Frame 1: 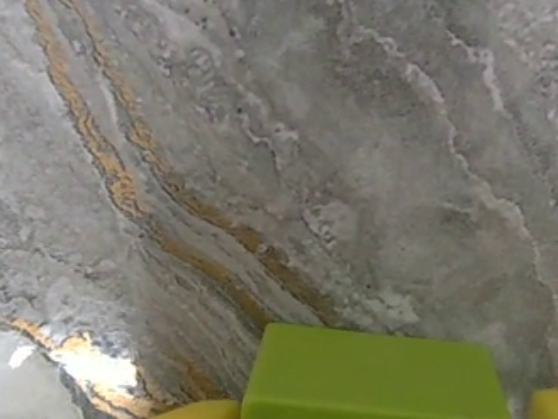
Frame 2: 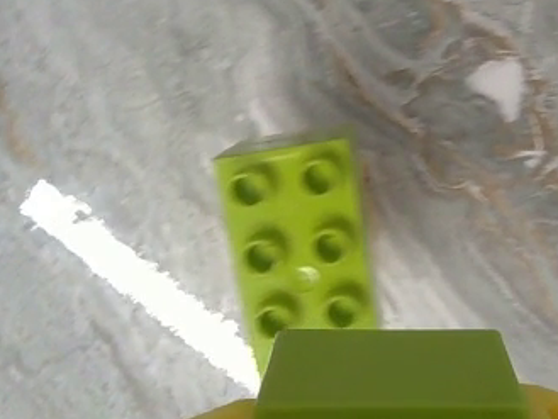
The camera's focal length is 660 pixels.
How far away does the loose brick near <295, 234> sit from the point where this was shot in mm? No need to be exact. ~154 millimetres.
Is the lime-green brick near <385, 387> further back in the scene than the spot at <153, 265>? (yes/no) No.
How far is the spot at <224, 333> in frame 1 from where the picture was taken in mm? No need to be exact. ~96 millimetres.
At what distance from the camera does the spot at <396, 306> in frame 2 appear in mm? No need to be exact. ~237 millimetres.
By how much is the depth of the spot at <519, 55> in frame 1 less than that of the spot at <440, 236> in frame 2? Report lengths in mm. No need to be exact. 150 millimetres.
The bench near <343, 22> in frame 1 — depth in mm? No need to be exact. ~81 millimetres.
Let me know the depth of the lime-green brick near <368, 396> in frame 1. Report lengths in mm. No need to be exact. ~78 millimetres.
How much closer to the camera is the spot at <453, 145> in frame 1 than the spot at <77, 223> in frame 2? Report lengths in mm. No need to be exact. 162 millimetres.
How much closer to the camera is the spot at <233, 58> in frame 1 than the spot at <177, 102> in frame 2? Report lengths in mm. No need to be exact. 147 millimetres.
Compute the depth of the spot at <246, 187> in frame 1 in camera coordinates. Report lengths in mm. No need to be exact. ~90 millimetres.
